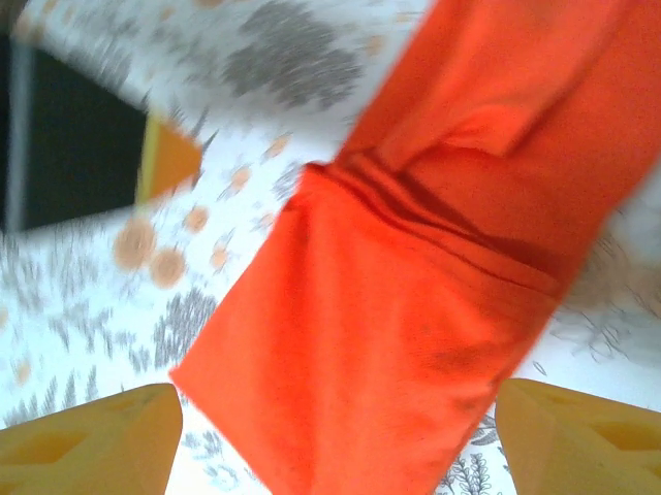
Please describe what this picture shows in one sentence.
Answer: A piece of bright orange-red fabric lies creased and folded on a white surface printed with plants and spots, with yellow gripper fingers at the lower corners and a dark object with an orange end at the upper left.
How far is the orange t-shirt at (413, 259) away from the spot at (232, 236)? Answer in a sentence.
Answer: The segment joining the orange t-shirt at (413, 259) and the spot at (232, 236) has a length of 12.8 centimeters.
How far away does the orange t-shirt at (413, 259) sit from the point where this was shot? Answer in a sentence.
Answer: The depth of the orange t-shirt at (413, 259) is 20.7 centimeters.
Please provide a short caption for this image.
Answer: Orange-red cloth on a botanical-print surface
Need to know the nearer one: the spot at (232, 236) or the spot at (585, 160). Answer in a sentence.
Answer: Comparing the spot at (232, 236) with the spot at (585, 160), the nearer to the camera is the spot at (585, 160).
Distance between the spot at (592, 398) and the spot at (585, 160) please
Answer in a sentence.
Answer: The spot at (585, 160) lies at a distance from the spot at (592, 398) of about 15.6 centimeters.
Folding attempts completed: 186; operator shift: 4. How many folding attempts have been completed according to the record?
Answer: A total of 186 folding attempts have been completed.
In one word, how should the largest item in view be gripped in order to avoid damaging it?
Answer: Gently
